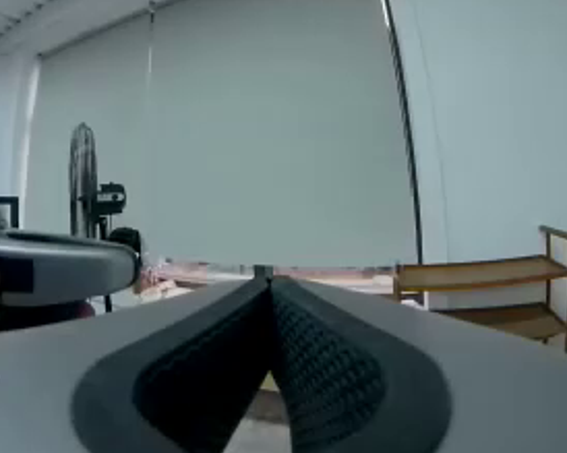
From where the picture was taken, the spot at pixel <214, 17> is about 152.3cm away.
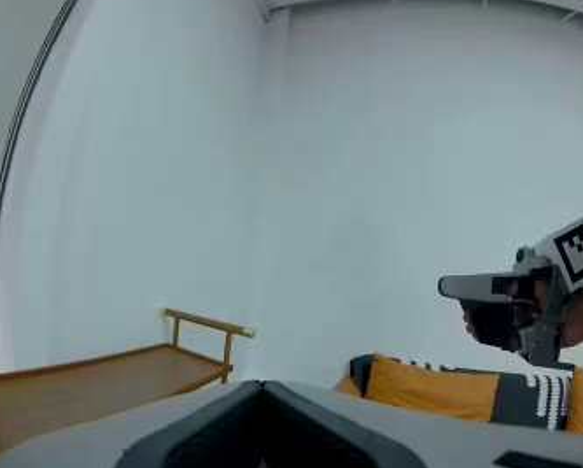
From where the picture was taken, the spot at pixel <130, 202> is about 67.3cm away.
